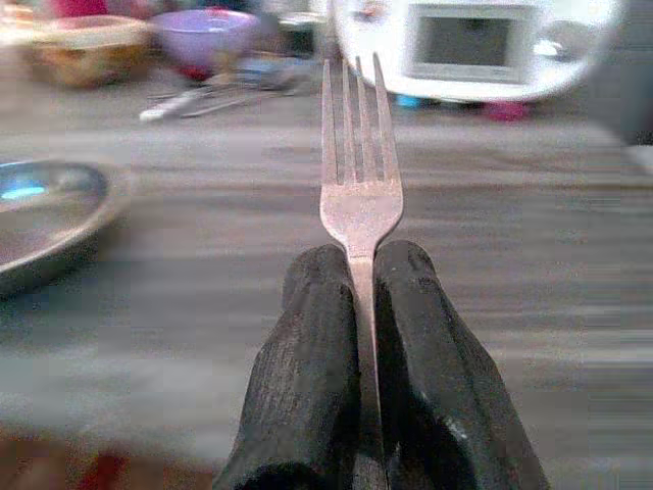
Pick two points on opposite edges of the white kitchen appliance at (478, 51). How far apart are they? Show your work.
Real span ≈ 25.9 cm
Endpoints: (342, 51), (605, 51)
Apparent span = 605 - 342 = 263 px
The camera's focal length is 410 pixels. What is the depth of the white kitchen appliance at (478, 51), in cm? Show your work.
Distance = focal length · real span / apparent span = 410 · 25.9 / 263 = 40.4 cm
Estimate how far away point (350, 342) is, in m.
0.065
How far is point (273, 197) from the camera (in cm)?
28.8
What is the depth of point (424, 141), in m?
0.375
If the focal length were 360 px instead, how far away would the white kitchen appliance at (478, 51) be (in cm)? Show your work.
Distance = focal length · real span / apparent span = 360 · 25.9 / 263 = 35.5 cm
